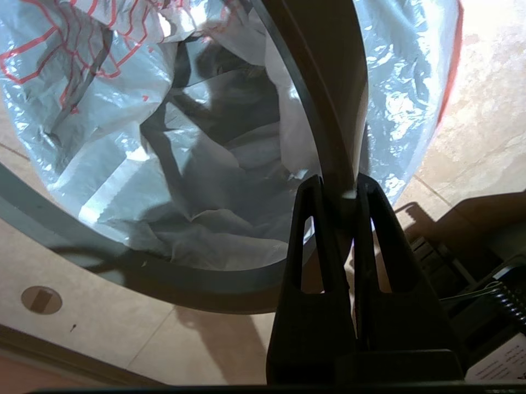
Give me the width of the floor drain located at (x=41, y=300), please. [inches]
roughly 2.5 in
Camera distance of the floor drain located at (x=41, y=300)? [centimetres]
roughly 57.3 cm
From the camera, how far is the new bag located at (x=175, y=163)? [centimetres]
roughly 27.8 cm
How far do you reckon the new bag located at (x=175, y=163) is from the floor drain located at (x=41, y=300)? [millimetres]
roughly 480 mm
